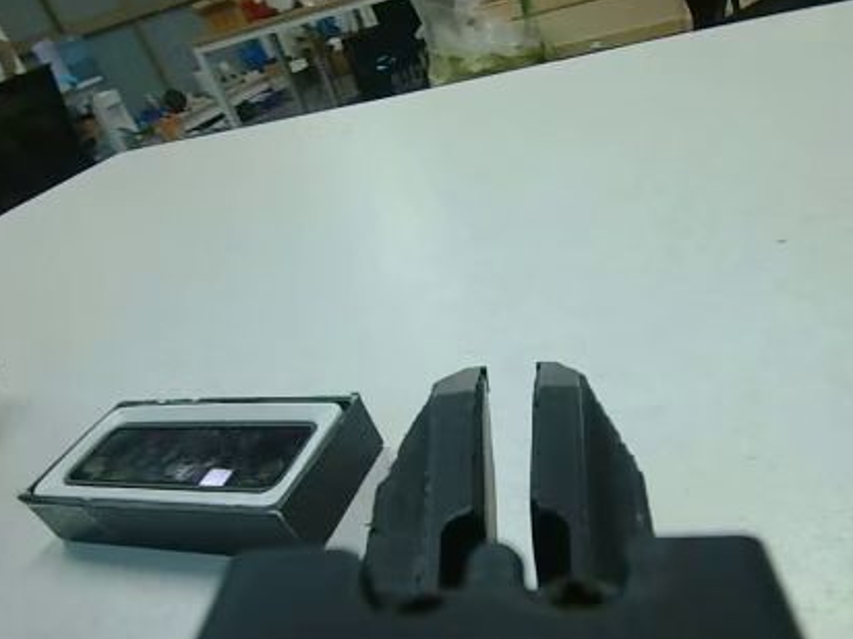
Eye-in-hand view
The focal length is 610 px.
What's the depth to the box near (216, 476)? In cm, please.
The depth is 18.1 centimetres.
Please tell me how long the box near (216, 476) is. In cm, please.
Looks like 11.1 centimetres.
